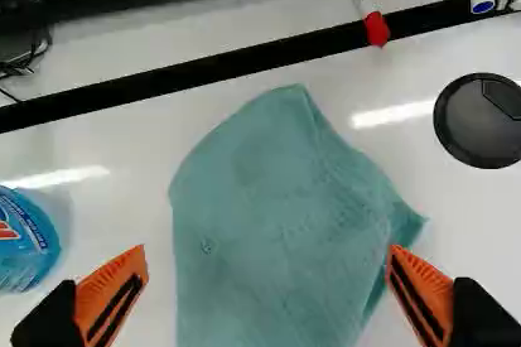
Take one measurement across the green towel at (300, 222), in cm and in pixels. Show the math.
Real size ≈ 22.0 cm
Endpoints: (176, 339), (369, 159)
Apparent size = sqrt((369 - 176)^2 + (339 - 159)^2) = 264 px
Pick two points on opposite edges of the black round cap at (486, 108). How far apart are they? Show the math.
Real size ≈ 9.0 cm
Endpoints: (486, 73), (486, 168)
Apparent size = 168 - 73 = 95 px
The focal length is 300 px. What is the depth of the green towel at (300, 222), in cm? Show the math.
Depth = focal length * real size / apparent size = 300 * 22.0 / 264 = 25.0 cm
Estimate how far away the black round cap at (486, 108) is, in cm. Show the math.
Depth = focal length * real size / apparent size = 300 * 9.0 / 95 = 28.4 cm
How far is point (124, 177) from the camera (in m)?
0.30
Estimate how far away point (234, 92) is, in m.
0.30
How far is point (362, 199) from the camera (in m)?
0.24
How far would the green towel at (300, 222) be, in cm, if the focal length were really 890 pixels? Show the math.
Depth = focal length * real size / apparent size = 890 * 22.0 / 264 = 74.2 cm
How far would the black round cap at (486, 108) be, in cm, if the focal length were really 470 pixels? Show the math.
Depth = focal length * real size / apparent size = 470 * 9.0 / 95 = 44.5 cm
